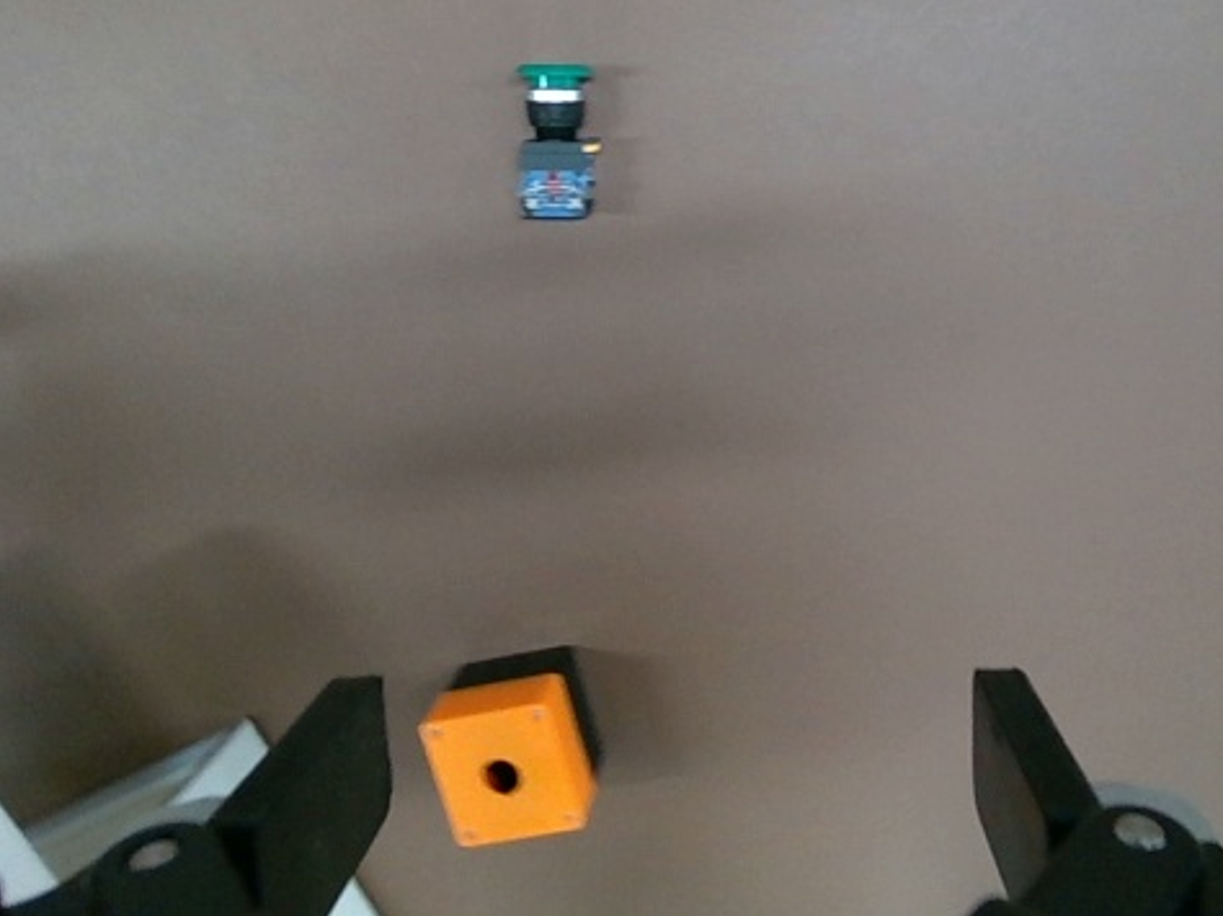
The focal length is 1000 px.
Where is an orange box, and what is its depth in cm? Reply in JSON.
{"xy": [509, 757], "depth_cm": 54.0}
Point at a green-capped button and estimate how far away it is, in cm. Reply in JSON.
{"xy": [556, 143], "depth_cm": 50.9}
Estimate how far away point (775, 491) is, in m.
0.565
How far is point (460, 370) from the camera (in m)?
0.563
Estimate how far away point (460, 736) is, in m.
0.540
